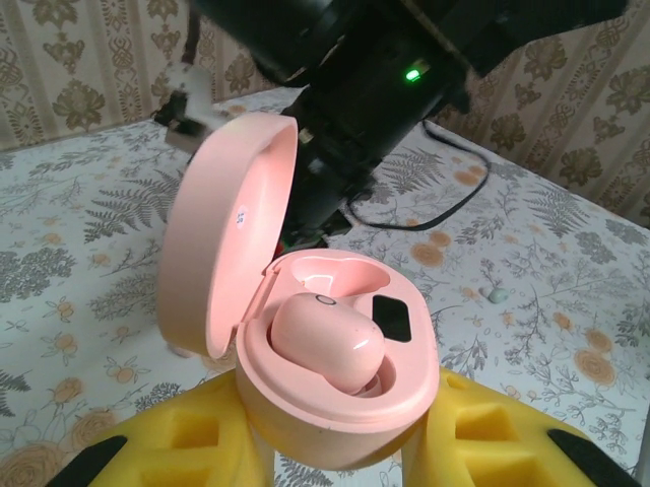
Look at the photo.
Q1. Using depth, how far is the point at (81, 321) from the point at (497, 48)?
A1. about 36.0 cm

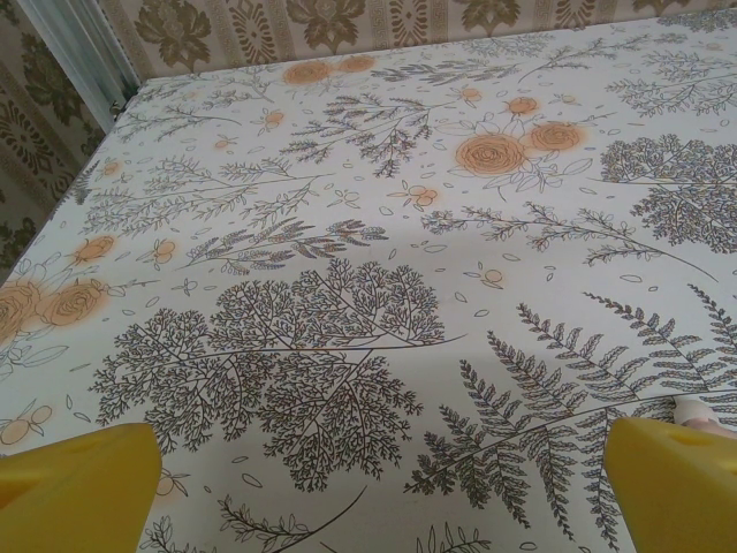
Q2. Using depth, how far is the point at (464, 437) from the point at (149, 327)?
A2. about 15.4 cm

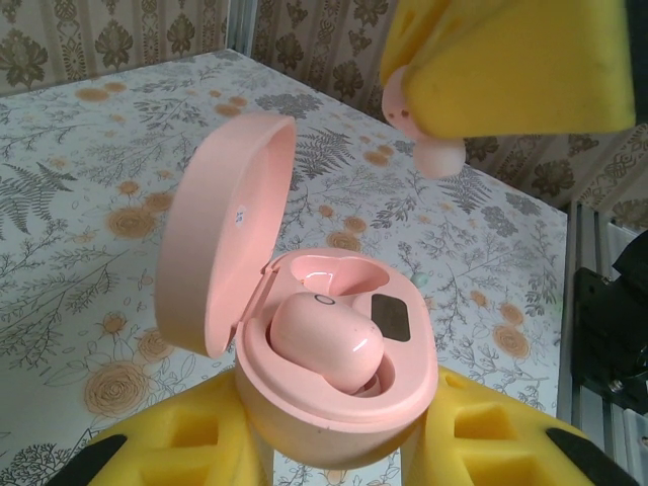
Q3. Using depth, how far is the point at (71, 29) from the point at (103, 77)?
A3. about 6.8 cm

